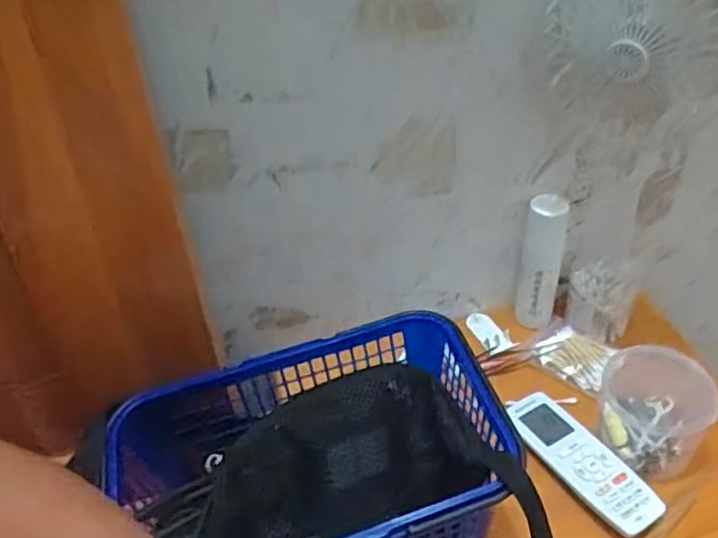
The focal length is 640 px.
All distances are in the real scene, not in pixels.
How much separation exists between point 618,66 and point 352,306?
344 millimetres

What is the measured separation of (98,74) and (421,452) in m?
0.33

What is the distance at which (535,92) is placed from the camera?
21.48 inches

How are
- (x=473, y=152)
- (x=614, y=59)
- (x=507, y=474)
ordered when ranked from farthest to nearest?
(x=473, y=152) → (x=614, y=59) → (x=507, y=474)

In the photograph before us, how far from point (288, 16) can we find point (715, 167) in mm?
469

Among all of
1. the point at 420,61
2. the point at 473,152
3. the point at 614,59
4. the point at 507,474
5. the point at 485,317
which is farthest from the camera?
the point at 485,317

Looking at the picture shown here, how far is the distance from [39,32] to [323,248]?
292 mm

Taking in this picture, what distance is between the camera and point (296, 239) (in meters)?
0.61

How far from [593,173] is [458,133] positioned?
0.16 m

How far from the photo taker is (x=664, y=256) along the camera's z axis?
0.73 m

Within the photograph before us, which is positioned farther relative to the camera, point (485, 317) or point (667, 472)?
point (485, 317)

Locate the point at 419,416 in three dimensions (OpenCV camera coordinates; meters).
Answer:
(0.045, 0.109, 0.467)

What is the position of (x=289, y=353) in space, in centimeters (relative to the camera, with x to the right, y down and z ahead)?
(-5.3, 6.7, 51.4)

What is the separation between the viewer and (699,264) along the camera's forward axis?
2.439 ft

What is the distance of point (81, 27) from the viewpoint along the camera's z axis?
1.357 feet

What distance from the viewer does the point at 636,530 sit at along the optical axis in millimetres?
484

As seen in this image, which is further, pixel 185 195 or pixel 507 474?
pixel 185 195

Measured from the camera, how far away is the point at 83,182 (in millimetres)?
464

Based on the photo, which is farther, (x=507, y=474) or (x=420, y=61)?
(x=420, y=61)

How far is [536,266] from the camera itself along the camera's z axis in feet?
2.11

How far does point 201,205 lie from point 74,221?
112 mm

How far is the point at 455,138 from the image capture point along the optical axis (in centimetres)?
57.7

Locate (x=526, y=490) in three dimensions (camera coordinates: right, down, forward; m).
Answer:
(0.111, 0.147, 0.413)
